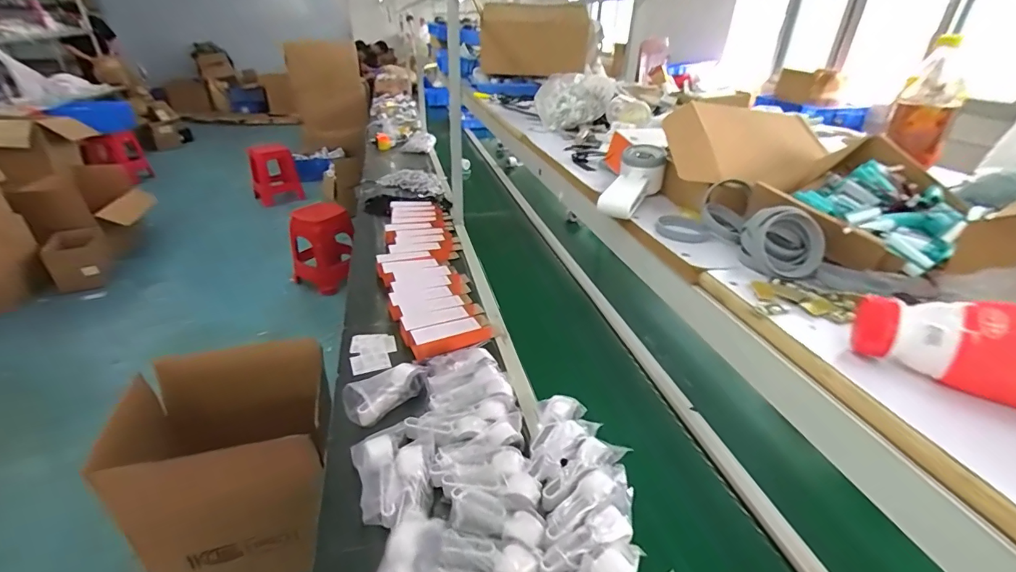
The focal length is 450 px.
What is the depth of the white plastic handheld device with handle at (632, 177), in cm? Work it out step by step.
Edge pixels: (654, 145), (615, 218)
Actual span ≈ 10.5 cm
Apparent span = √((654 − 615)² + (218 − 145)²) = 83 px
Distance = focal length × actual span ÷ apparent span = 450 × 10.5 ÷ 83 = 56.9 cm
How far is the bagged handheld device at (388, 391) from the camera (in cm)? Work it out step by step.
Edge pixels: (342, 402), (424, 372)
Actual span ≈ 19.2 cm
Apparent span = √((424 − 342)² + (402 − 372)²) = 87 px
Distance = focal length × actual span ÷ apparent span = 450 × 19.2 ÷ 87 = 99.3 cm
